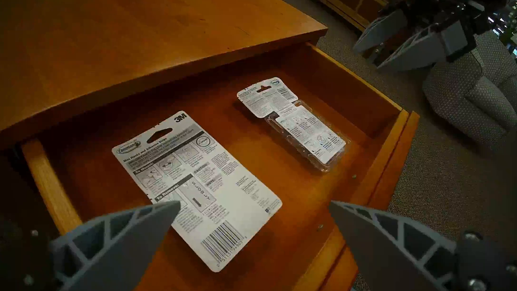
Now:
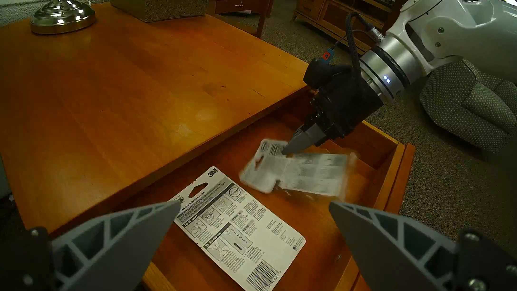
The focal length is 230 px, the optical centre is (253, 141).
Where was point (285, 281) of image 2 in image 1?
[251, 249]
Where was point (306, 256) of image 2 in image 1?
[281, 221]
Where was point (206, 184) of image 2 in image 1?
[171, 129]
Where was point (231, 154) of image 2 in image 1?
[208, 102]
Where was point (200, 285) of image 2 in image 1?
hidden
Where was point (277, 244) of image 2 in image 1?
[247, 204]
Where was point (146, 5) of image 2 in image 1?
out of view
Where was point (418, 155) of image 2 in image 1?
[414, 142]
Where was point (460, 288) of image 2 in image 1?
on the gripper
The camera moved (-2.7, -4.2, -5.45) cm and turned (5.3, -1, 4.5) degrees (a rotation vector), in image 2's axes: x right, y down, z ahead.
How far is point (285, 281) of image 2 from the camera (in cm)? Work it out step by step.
Match in image 1: (251, 249)
Lens distortion: too large to triangulate
Estimated depth ≈ 27.3 cm
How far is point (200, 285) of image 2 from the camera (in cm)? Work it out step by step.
Match in image 1: hidden, so can't triangulate
Estimated depth ≈ 24.7 cm
